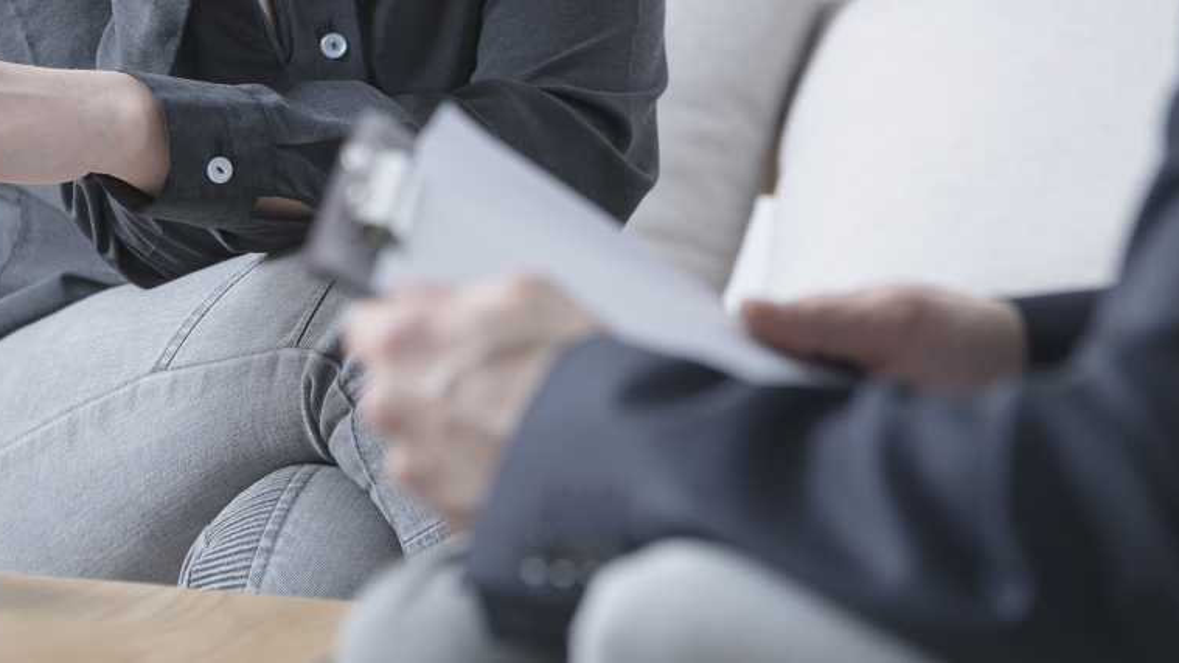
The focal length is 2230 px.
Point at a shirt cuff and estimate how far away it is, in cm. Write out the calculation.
Position in the image: (215, 140)
Opposite edges: (157, 73), (258, 197)
Span in pixels = sqrt((258 - 157)^2 + (197 - 73)^2) = 160 px
True span ≈ 8.5 cm
Depth = focal length * true span / span in pixels = 2230 * 8.5 / 160 = 118.5 cm
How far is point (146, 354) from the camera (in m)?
1.226
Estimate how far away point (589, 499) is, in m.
0.645
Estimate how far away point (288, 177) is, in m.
1.222
